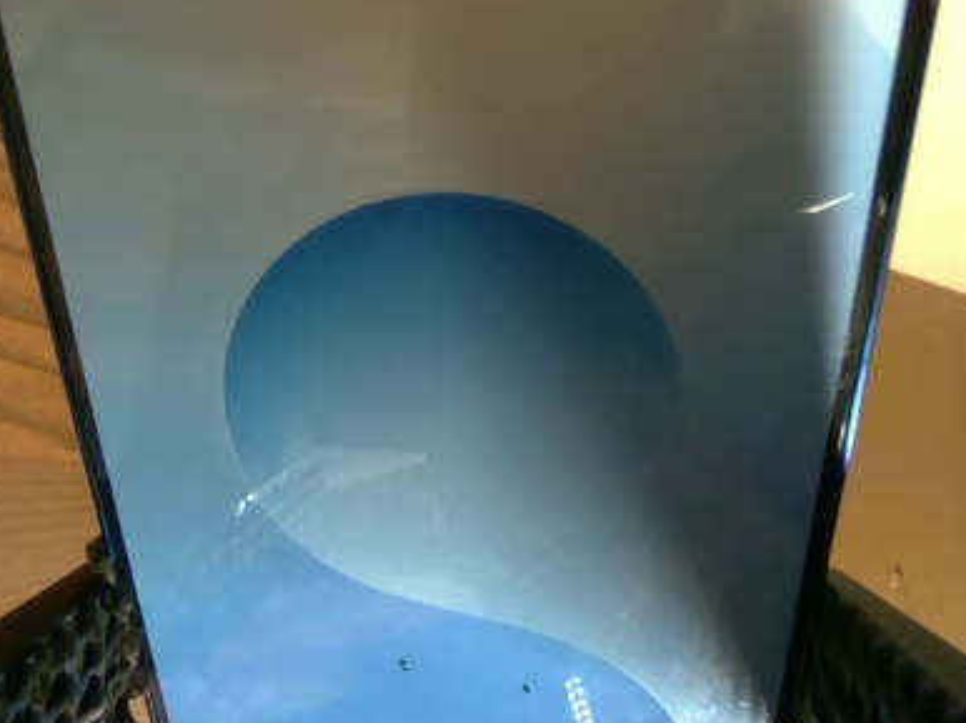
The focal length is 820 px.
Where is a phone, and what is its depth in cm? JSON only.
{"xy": [459, 126], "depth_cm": 6.8}
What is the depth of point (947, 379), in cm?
82.4
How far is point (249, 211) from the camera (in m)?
0.07
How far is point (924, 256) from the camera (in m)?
0.80
